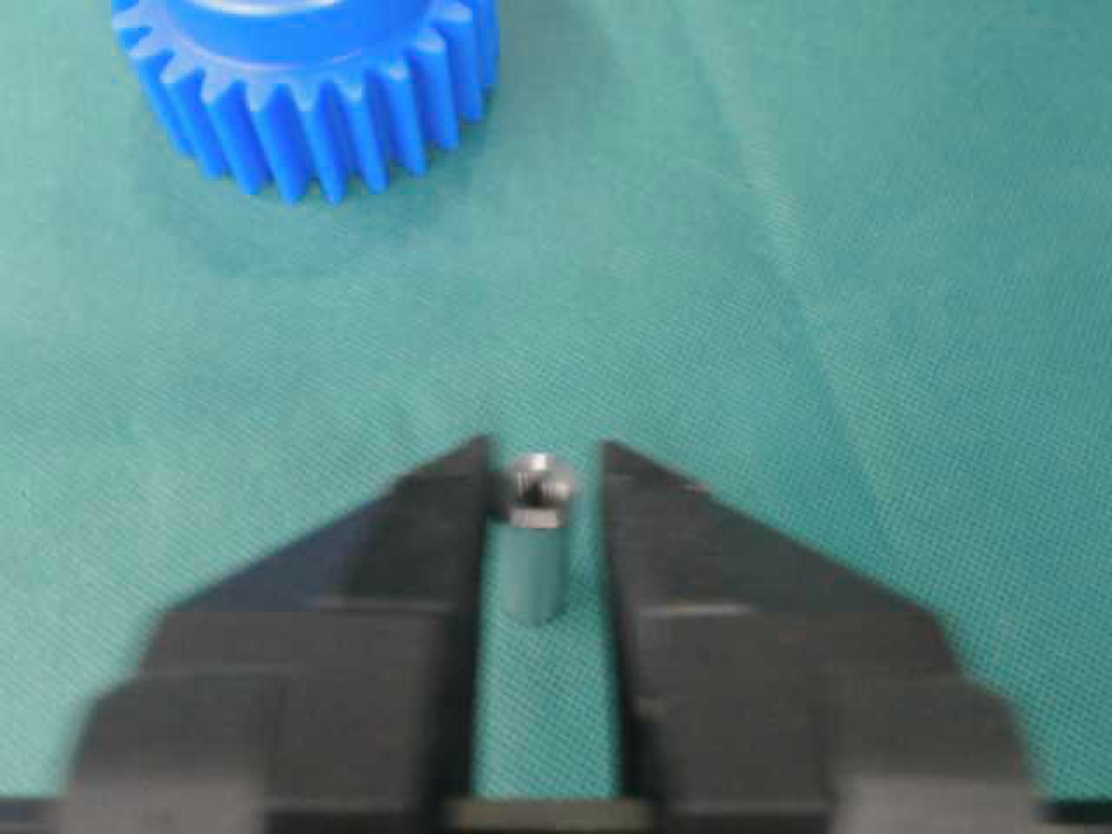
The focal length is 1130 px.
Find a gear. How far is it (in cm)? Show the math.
Pixel: (306, 80)
Edge pixels: (150, 101), (482, 101)
Size in pixels = 482 − 150 = 332 px
True size ≈ 6.8 cm
Depth = focal length × true size / size in pixels = 1130 × 6.8 / 332 = 23.1 cm
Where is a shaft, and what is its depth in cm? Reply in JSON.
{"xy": [537, 537], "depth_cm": 15.9}
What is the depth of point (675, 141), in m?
0.246
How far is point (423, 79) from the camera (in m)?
0.226
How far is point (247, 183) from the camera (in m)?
0.238
